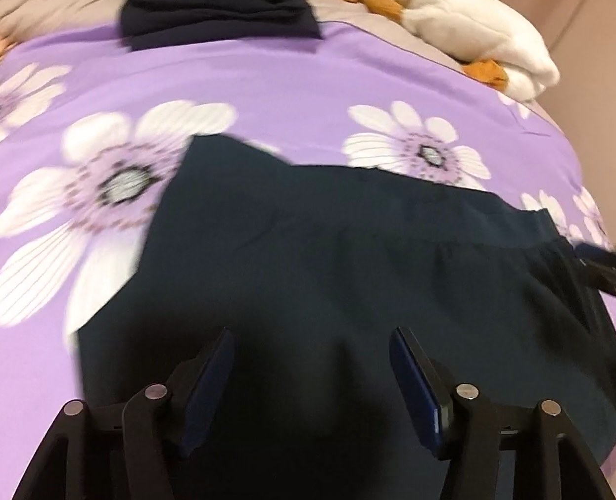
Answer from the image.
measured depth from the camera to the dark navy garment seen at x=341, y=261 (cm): 19.2
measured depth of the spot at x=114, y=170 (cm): 20.3
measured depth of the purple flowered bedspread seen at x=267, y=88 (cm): 32.1
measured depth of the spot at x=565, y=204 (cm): 44.8
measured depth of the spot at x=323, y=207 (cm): 21.3
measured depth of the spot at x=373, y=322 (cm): 17.6
